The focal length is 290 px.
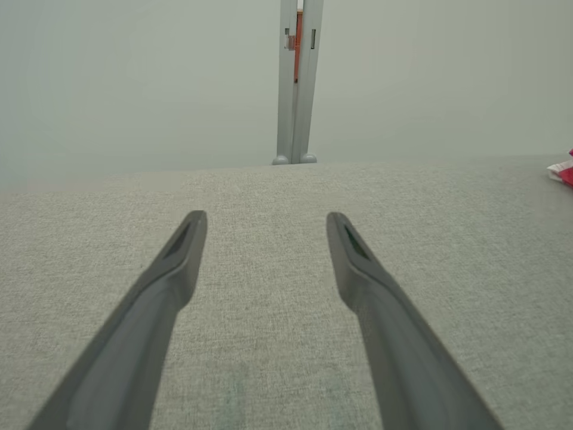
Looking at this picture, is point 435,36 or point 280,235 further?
point 435,36

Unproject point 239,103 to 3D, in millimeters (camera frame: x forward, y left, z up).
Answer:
(590, 98, 233)

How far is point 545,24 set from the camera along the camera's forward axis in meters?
0.635

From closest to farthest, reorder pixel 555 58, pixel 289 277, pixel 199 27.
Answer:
pixel 289 277 → pixel 199 27 → pixel 555 58

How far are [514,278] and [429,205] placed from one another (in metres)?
0.094

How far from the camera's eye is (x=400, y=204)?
0.938ft

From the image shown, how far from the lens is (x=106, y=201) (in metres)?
0.272

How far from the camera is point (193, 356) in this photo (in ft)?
0.503

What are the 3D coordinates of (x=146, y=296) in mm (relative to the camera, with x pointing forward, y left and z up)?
(66, 33, -19)

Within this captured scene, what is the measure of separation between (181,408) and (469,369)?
0.484 ft

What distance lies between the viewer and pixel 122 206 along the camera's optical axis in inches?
10.43

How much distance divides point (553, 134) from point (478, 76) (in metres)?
0.334

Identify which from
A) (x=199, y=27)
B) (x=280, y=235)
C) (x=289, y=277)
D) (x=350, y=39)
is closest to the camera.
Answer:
(x=289, y=277)

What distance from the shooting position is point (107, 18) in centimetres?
45.3

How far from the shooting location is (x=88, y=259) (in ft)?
0.670

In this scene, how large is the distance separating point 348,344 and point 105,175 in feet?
2.104

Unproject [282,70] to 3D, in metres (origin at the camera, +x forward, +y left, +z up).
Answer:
(0.574, 0.009, 0.289)

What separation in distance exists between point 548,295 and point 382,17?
1.836 feet

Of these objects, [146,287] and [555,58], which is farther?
[555,58]

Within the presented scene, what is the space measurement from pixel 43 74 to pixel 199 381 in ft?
2.052

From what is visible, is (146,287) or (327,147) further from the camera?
(327,147)

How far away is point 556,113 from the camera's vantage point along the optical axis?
0.781 metres

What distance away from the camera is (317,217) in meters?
0.261
